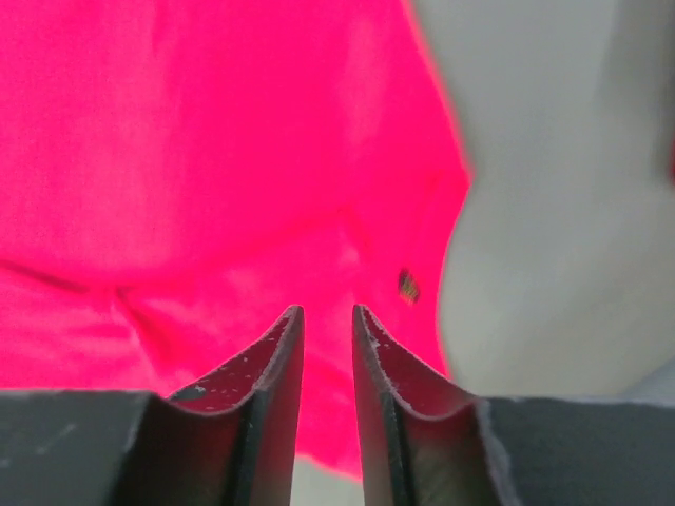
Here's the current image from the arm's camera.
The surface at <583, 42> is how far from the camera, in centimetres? 23.8 cm
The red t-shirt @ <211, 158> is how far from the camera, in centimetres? 27.1 cm
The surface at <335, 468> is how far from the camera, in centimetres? 29.4 cm
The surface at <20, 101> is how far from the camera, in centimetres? 28.0 cm
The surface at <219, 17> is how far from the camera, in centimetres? 25.5 cm
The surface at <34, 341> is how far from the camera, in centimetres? 30.7 cm
